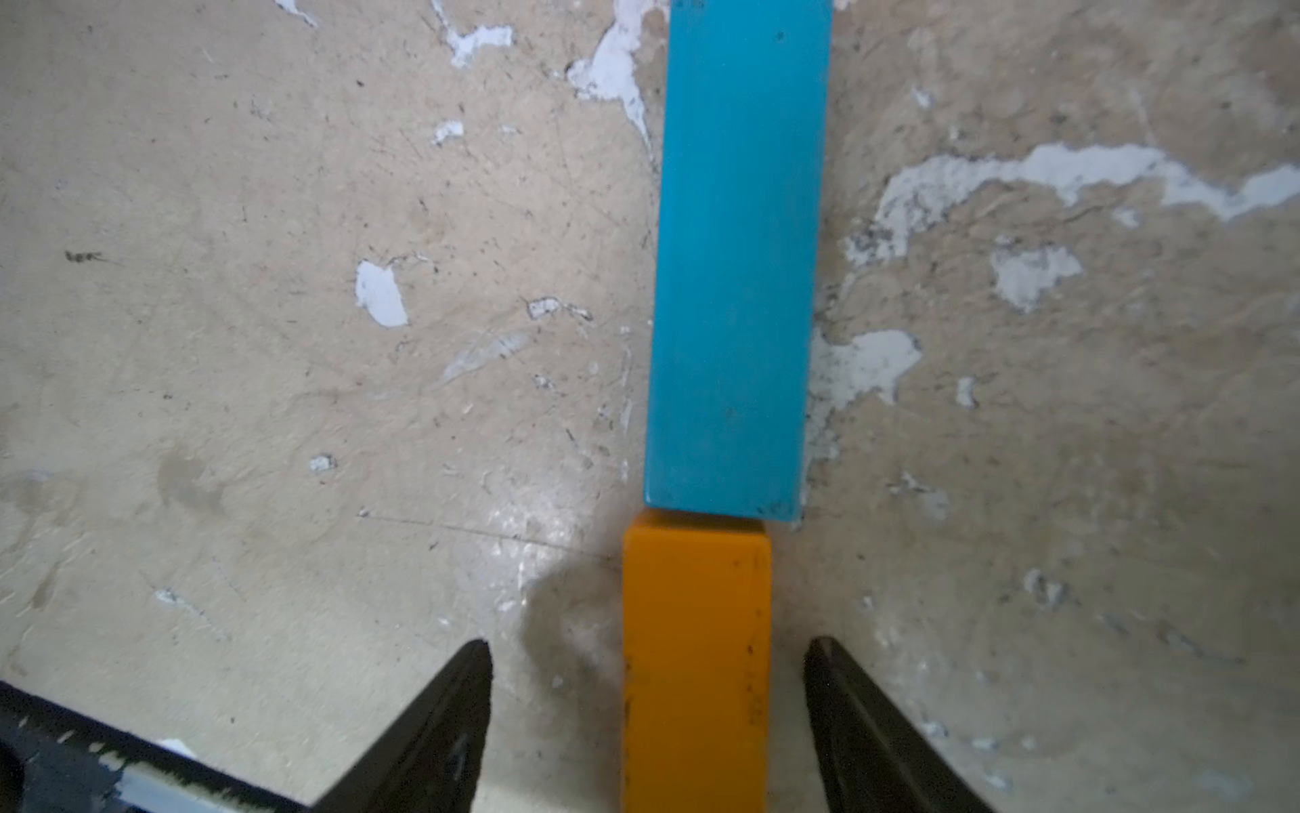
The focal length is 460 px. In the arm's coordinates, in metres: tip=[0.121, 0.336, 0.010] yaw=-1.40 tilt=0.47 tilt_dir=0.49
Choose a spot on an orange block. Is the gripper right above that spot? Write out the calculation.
Orange block: pixel (697, 670)
Spot straight below the gripper: (648, 666)
Gap right in the picture ≈ 0.011 m
Gap up in the picture ≈ 0.003 m
Picture right, in the arm's axes = (cos(yaw), sin(yaw)) = (cos(-1.40), sin(-1.40)) = (0.170, -0.985)
Picture up, in the arm's axes = (-sin(yaw), cos(yaw)) = (0.985, 0.170)
Move = gap right × picture right + gap up × picture up = 0.011 × (0.170, -0.985) + 0.003 × (0.985, 0.170) = (0.005, -0.010) m
Target = tip + move = (0.121, 0.336) + (0.005, -0.010) = (0.126, 0.326) m
Length of the move = √(0.005² + (-0.010)²) = 0.011 m
Lined up (within 0.02 m)? 0.011 < 0.02, so yes
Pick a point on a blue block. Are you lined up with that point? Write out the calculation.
Blue block: pixel (734, 280)
Spot straight below the gripper: (648, 666)
Gap right in the picture ≈ 0.018 m
Gap up in the picture ≈ 0.072 m
Picture right, in the arm's axes = (cos(yaw), sin(yaw)) = (cos(-1.40), sin(-1.40)) = (0.170, -0.985)
Picture up, in the arm's axes = (-sin(yaw), cos(yaw)) = (0.985, 0.170)
Move = gap right × picture right + gap up × picture up = 0.018 × (0.170, -0.985) + 0.072 × (0.985, 0.170) = (0.074, -0.005) m
Target = tip + move = (0.121, 0.336) + (0.074, -0.005) = (0.195, 0.331) m
Length of the move = √(0.074² + (-0.005)²) = 0.074 m
Lined up (within 0.02 m)? 0.074 ≥ 0.02, so no
